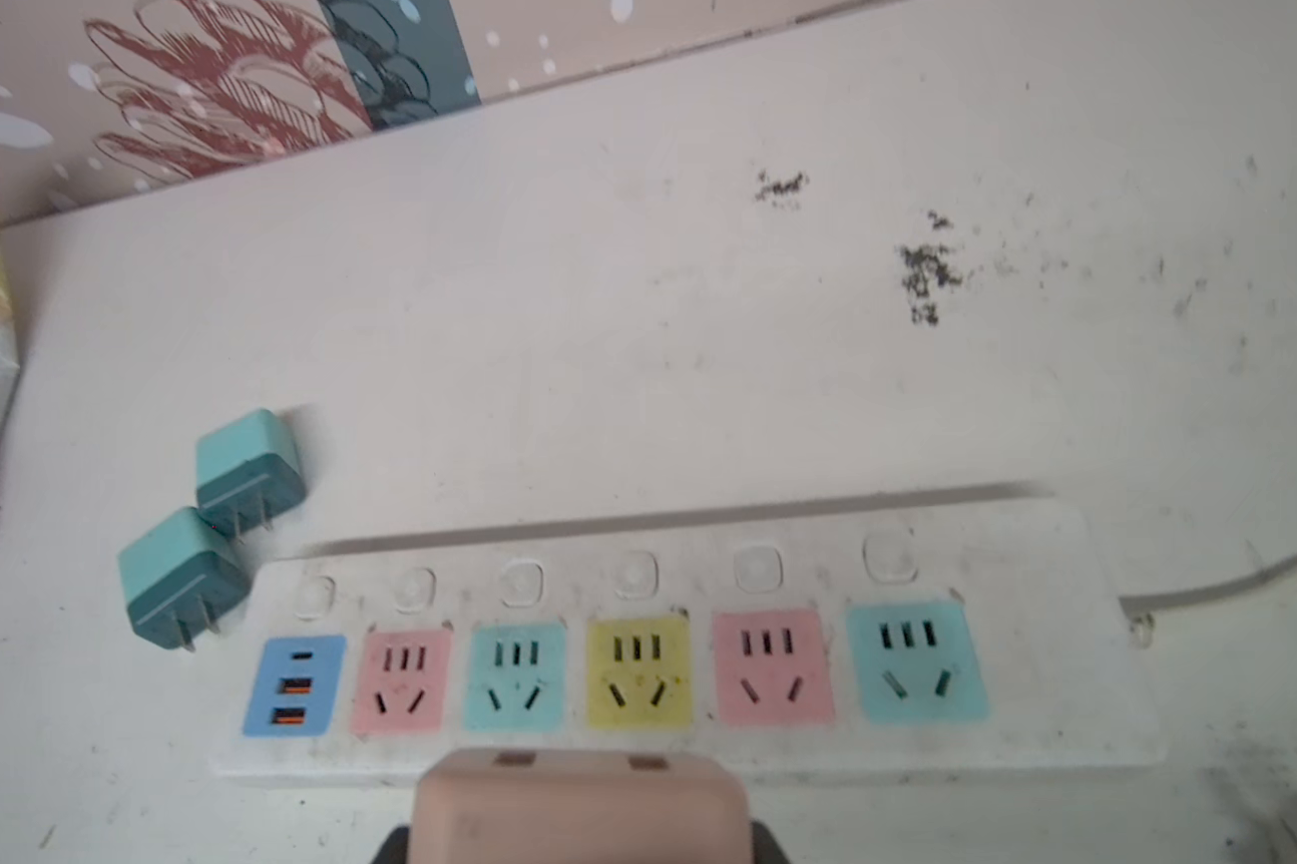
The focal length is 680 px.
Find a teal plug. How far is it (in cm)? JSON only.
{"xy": [183, 579], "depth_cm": 28.6}
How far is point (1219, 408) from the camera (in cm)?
25.0
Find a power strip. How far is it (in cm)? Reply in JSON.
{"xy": [892, 642], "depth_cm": 20.7}
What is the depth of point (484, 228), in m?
0.401
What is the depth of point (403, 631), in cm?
24.6
